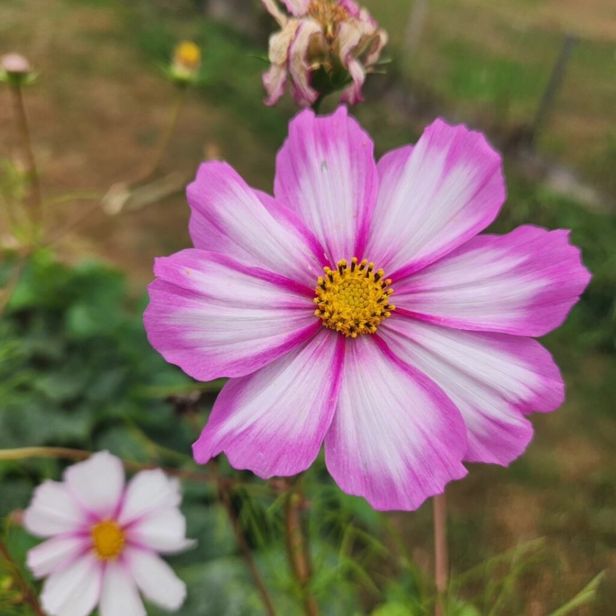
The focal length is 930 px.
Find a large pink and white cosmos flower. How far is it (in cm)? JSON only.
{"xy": [351, 316], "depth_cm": 17.0}
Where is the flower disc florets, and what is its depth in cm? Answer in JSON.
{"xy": [354, 298], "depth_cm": 16.9}
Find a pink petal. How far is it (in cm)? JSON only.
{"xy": [498, 283], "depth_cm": 16.6}
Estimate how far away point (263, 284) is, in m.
0.166
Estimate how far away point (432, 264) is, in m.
0.173
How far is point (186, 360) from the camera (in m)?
0.154
